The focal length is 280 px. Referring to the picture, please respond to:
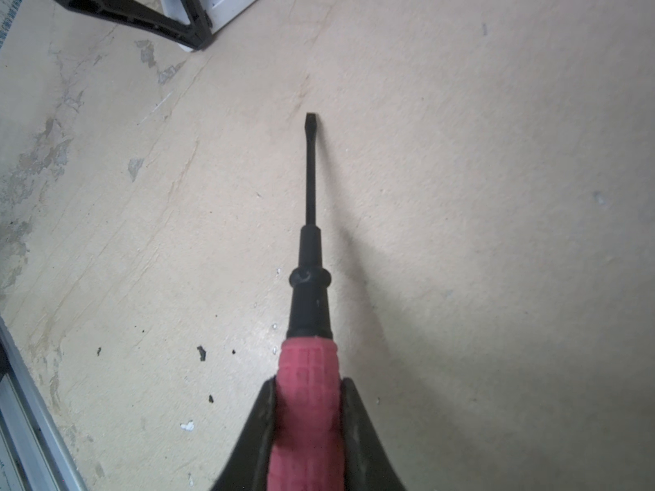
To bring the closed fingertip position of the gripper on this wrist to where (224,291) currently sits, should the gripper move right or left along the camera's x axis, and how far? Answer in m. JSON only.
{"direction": "left", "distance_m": 0.050}

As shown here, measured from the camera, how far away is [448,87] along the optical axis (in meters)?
0.127

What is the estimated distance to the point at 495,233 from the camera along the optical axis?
0.112 m

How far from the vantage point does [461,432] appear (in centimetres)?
10.6

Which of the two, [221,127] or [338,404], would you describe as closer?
[338,404]

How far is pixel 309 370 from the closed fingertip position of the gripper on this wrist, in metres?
0.020

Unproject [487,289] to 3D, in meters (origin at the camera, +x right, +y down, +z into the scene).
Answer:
(0.060, 0.015, 0.111)

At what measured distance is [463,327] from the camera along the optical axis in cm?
11.1

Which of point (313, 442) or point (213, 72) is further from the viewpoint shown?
point (213, 72)

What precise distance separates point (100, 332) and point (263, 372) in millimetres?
134

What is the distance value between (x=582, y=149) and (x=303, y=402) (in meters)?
0.127

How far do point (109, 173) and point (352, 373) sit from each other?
0.227 m

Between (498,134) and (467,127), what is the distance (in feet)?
0.039

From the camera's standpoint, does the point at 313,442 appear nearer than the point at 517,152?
Yes

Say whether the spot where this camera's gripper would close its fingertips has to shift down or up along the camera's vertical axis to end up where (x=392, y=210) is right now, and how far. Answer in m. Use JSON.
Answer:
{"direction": "up", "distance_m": 0.064}

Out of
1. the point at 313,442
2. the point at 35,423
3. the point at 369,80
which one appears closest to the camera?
the point at 313,442

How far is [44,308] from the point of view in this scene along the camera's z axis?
0.682 ft

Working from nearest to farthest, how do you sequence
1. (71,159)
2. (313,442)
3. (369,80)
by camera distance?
(313,442) < (369,80) < (71,159)

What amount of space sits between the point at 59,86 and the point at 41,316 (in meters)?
0.214

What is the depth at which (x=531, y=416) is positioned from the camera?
0.101 metres

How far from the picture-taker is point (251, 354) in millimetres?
139

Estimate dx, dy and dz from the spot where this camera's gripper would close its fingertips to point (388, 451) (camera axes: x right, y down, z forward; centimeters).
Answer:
(3.2, 2.7, 1.8)

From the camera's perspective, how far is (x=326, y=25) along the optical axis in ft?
0.506

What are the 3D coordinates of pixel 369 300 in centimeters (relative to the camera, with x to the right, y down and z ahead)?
(1.8, 2.3, 12.4)

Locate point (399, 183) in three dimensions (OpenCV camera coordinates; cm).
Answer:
(3.2, -2.6, 12.7)

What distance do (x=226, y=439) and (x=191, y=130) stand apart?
0.573ft

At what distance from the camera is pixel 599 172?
4.14 inches
